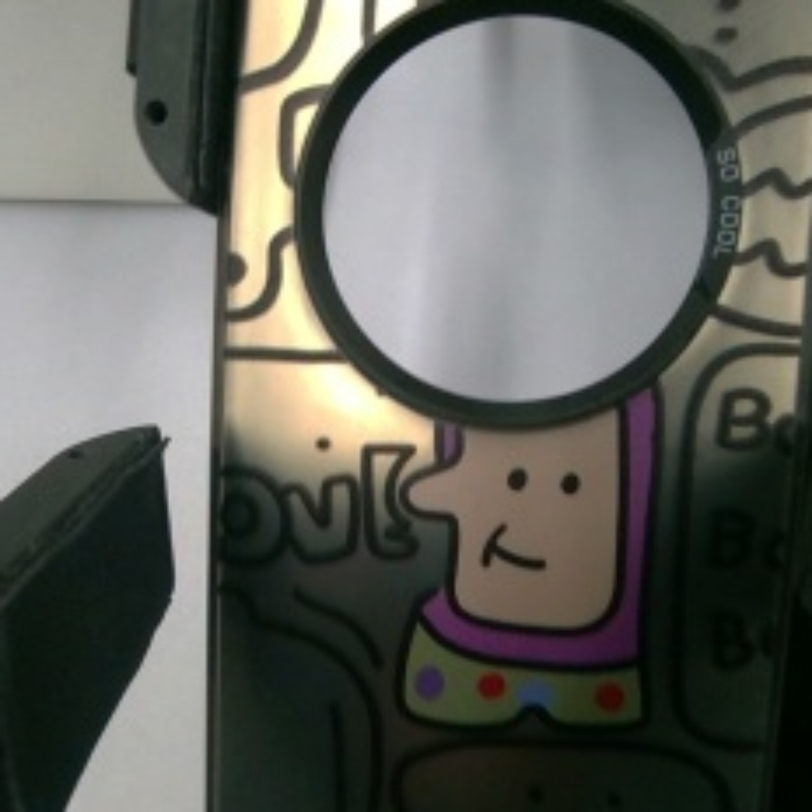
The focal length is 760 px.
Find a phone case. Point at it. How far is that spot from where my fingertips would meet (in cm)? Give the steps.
Where the fingertips would meet: at (468, 470), depth ≈ 11.4 cm
Phone case: at (477, 691), depth ≈ 9.2 cm
Ahead = object depth − fingertip depth = 9.2 − 11.4 = -2.2 cm
Right of the fingertips ≈ -0.1 cm
Down from the fingertips ≈ 2.5 cm
Total distance = √(ahead² + right² + down²) = √((-2.2)² + (-0.1)² + 2.5²) = 3.3 cm
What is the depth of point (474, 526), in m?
0.092
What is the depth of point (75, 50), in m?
0.200
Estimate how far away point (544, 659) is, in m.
0.092
